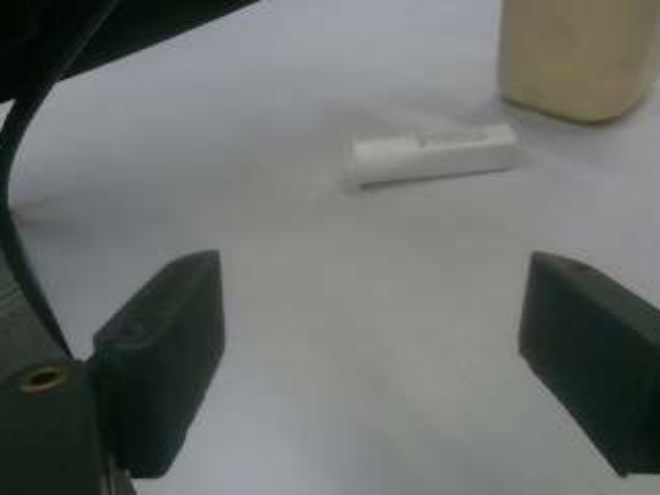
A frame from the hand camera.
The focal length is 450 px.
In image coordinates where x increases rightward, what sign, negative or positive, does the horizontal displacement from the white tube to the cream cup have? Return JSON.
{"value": "positive"}
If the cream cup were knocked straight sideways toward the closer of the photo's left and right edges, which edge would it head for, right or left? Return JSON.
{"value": "right"}
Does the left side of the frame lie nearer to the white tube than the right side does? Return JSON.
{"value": "no"}
